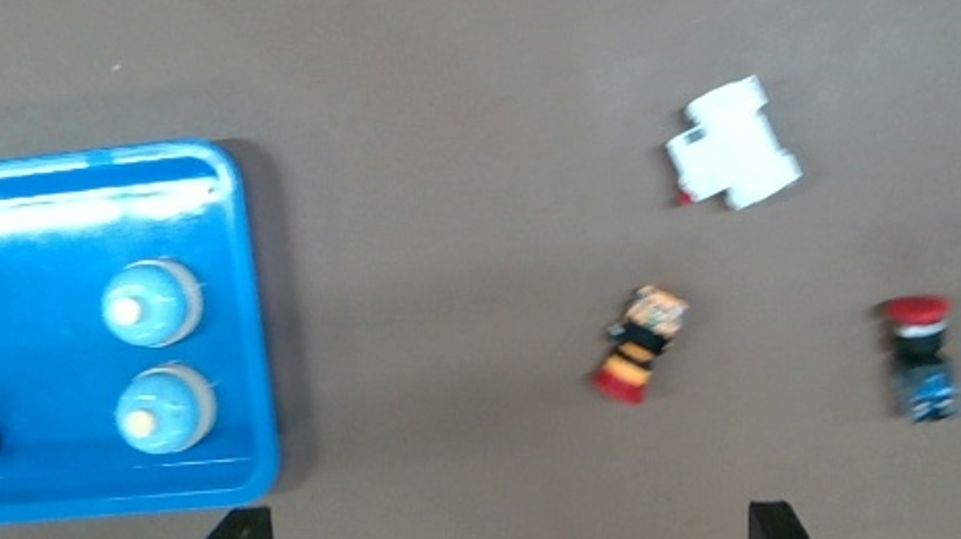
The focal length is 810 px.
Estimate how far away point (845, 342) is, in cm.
55.7
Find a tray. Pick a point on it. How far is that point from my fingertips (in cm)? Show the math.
Where the fingertips would meet: pixel (511, 519), depth ≈ 16.4 cm
Tray: pixel (26, 238), depth ≈ 60.0 cm
Forward = object depth - fingertip depth = 60.0 - 16.4 = 43.6 cm
Right of the fingertips ≈ -39.4 cm
Down from the fingertips ≈ -5.0 cm
Distance = √(forward² + right² + down²) = √(43.6² + (-39.4)² + (-5.0)²) = 59.0 cm
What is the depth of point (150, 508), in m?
0.579
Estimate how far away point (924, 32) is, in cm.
53.6
